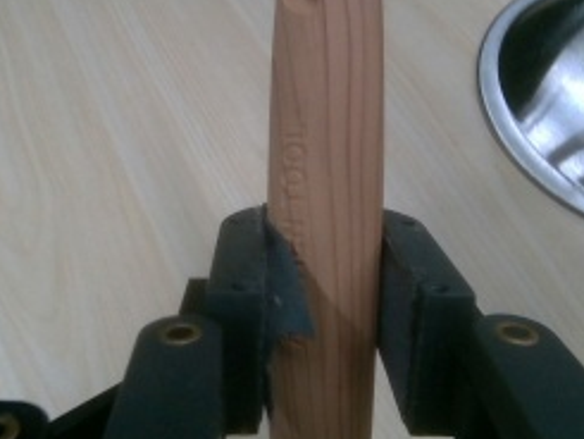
the wooden stick at (327,168) to pixel (578,282) dist:
14 cm.
pixel (215,108) to the slim wooden handle at (325,203) dist:
16 cm.
pixel (32,27) to pixel (177,337) dist:
25 cm.
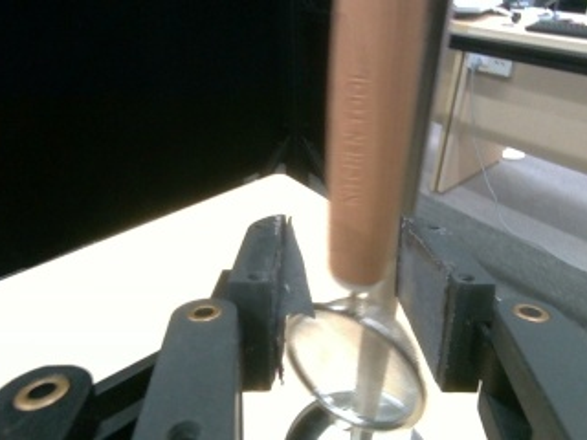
pixel (15,310) to pixel (4,149) dist:
27 cm.
pixel (474,360) to pixel (569,182) dist:
231 cm.
pixel (125,257) to pixel (553,76) dist:
147 cm.
